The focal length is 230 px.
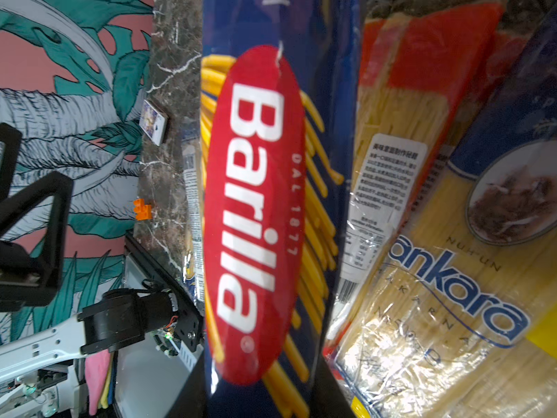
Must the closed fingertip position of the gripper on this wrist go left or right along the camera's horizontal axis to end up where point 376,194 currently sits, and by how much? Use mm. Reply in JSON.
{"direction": "right", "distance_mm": 78}

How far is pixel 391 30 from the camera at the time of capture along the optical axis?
0.172 metres

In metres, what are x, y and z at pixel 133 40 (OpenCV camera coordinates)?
(-0.359, -0.384, 0.552)

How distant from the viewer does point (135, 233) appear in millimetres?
599

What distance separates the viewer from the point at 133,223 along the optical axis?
65.7cm

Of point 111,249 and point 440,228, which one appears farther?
point 111,249

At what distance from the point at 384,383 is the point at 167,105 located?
54.7 centimetres

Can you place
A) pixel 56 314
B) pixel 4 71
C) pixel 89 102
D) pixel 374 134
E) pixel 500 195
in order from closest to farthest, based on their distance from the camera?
1. pixel 500 195
2. pixel 374 134
3. pixel 4 71
4. pixel 89 102
5. pixel 56 314

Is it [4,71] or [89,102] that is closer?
[4,71]

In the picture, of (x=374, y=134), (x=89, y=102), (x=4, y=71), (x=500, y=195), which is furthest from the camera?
(x=89, y=102)

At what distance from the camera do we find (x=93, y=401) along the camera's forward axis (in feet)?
2.507

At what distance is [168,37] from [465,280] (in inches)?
23.91

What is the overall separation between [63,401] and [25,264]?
4.559ft

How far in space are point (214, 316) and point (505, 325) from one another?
0.166m

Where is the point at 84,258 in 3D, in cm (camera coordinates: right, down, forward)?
(-52.3, 12.3, 58.0)

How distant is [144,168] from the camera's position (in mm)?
557

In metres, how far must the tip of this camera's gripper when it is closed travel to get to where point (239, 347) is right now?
0.047

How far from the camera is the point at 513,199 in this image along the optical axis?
0.141 metres

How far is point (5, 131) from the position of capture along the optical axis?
0.177 m

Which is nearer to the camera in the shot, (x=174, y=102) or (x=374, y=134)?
(x=374, y=134)

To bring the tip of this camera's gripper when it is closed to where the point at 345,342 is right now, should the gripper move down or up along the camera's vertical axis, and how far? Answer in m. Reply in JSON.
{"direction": "down", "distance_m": 0.051}

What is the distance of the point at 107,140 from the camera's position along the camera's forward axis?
1.823 ft

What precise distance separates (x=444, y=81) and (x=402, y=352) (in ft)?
0.555

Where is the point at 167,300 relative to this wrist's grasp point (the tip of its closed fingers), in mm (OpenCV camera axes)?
(-210, 114, 341)

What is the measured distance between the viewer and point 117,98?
1.812 ft

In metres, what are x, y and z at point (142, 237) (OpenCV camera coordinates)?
(-0.353, 0.068, 0.572)

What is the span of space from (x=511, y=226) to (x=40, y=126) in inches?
28.62
